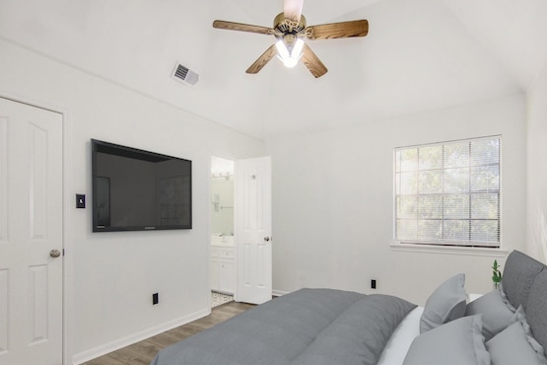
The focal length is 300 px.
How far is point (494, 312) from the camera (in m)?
1.671
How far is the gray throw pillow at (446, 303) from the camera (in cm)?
177.6
